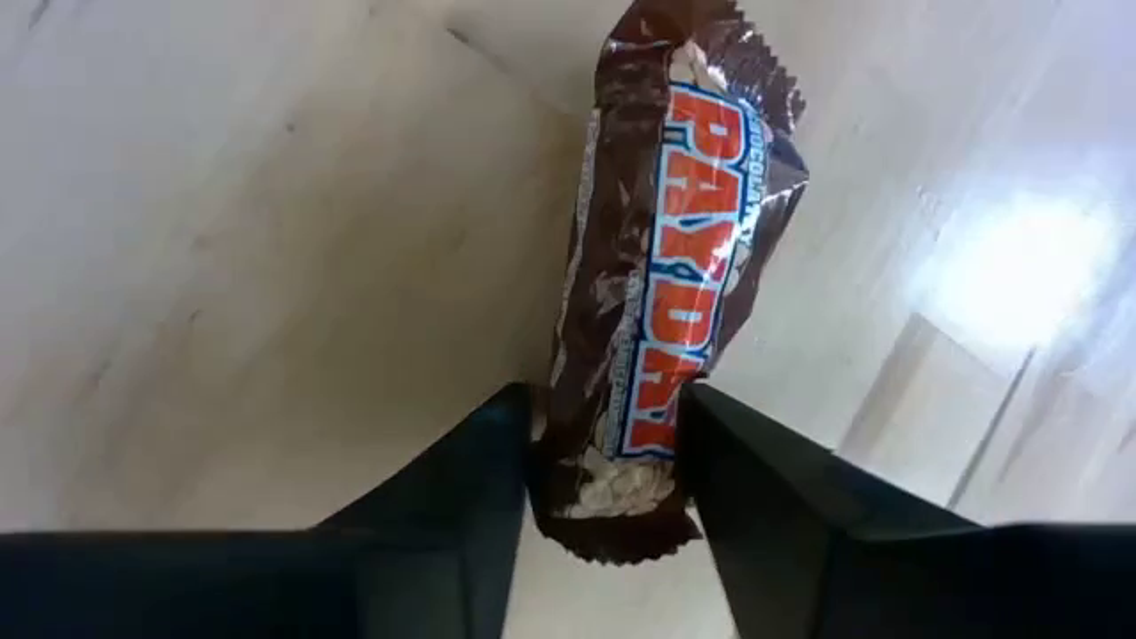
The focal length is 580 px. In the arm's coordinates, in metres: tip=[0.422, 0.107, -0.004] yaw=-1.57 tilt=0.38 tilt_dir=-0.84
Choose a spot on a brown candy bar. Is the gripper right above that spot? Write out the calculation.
Brown candy bar: at (675, 267)
Where the gripper would land: (622, 420)
Gap right in the picture ≈ -0.003 m
Gap up in the picture ≈ 0.029 m
Picture right, in the arm's axes = (cos(yaw), sin(yaw)) = (cos(-1.57), sin(-1.57)) = (0.001, -1.000)
Picture up, in the arm's axes = (-sin(yaw), cos(yaw)) = (1.000, 0.001)
Move = gap right × picture right + gap up × picture up = -0.003 × (0.001, -1.000) + 0.029 × (1.000, 0.001) = (0.029, 0.003) m
New position = tip + move = (0.422, 0.107) + (0.029, 0.003) = (0.451, 0.110) m
Distance to move = √(0.029² + 0.003²) = 0.029 m
Lined up (within 0.02 m)? 0.029 ≥ 0.02, so no
